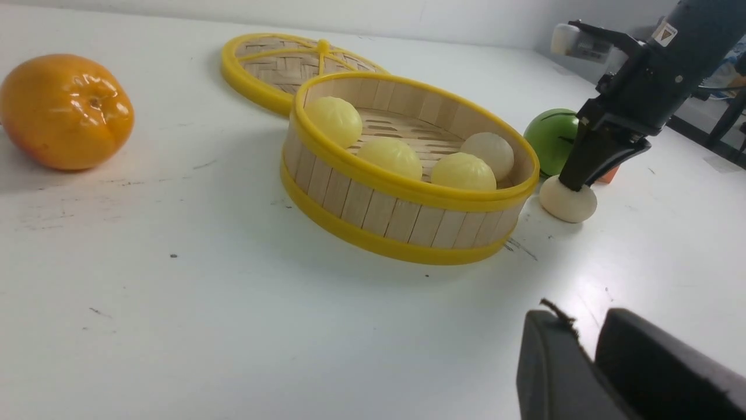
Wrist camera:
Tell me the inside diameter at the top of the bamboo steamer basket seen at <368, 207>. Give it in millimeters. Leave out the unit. 207
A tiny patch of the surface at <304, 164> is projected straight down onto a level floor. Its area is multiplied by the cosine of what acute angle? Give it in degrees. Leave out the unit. 87
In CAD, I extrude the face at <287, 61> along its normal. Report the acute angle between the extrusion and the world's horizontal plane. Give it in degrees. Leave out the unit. 78
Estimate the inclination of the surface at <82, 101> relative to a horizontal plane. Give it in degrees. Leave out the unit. 49
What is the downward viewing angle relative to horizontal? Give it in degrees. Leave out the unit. 32
